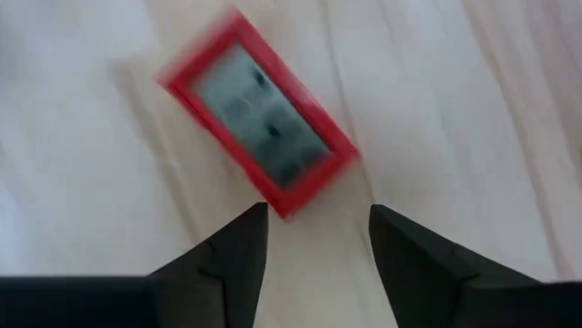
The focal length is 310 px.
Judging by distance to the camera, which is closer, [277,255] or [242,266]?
[242,266]

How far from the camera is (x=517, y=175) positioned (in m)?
0.115

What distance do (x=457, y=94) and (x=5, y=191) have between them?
0.564 ft

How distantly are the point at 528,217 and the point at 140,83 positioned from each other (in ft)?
0.507

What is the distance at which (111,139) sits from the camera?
11.2 cm

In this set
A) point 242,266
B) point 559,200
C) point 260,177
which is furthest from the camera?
point 559,200

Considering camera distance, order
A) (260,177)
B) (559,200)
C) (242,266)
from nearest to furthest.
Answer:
1. (242,266)
2. (260,177)
3. (559,200)

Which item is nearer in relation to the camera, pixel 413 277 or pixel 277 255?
pixel 413 277

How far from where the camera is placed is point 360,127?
0.113 metres

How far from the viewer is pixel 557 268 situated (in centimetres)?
11.8

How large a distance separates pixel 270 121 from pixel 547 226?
0.115 m

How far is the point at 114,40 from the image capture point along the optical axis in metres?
0.109

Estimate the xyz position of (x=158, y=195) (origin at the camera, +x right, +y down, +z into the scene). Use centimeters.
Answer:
(-5.0, 1.2, 11.3)

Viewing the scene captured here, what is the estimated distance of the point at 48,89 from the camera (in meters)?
0.110

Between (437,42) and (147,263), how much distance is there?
0.136m

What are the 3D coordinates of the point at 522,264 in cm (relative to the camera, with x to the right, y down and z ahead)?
(9.0, 3.9, 11.7)

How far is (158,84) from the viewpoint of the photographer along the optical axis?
110 mm

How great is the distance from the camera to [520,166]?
11.5 cm

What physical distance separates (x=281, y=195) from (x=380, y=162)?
0.043 m

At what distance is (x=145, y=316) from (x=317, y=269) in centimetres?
8.8

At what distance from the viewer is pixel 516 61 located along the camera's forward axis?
11.2cm

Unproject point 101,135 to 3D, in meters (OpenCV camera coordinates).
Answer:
(-0.070, -0.010, 0.111)
